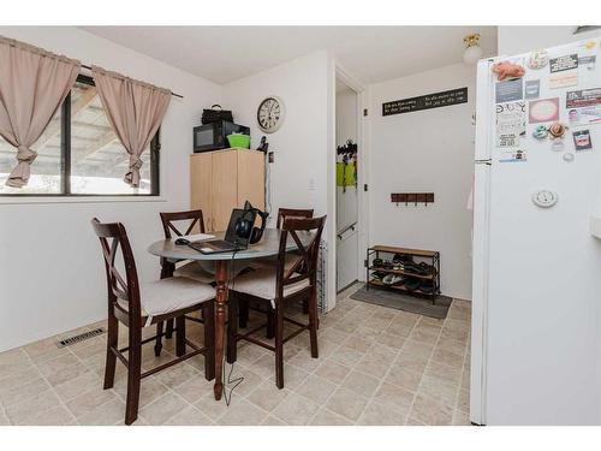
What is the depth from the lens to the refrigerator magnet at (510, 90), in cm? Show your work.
Opposite edges: (495, 90), (523, 90)
True size across the line of sight ≈ 11.7 cm
Size in the image = 523 − 495 = 28 px
Focal length ≈ 290 px
Distance from the camera = focal length × true size / size in the image = 290 × 11.7 / 28 = 121.2 cm
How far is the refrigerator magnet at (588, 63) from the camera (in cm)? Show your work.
Opposite edges: (578, 62), (596, 62)
True size across the line of sight ≈ 6.6 cm
Size in the image = 596 − 578 = 18 px
Distance from the camera = focal length × true size / size in the image = 290 × 6.6 / 18 = 106.3 cm
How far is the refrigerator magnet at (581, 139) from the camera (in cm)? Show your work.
Opposite edges: (580, 130), (584, 150)
True size across the line of sight ≈ 7.7 cm
Size in the image = √((584 − 580)² + (150 − 130)²) = 20 px
Distance from the camera = focal length × true size / size in the image = 290 × 7.7 / 20 = 111.7 cm
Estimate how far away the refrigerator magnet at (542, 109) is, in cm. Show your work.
Opposite edges: (528, 110), (559, 110)
True size across the line of sight ≈ 12.3 cm
Size in the image = 559 − 528 = 31 px
Distance from the camera = focal length × true size / size in the image = 290 × 12.3 / 31 = 115.1 cm
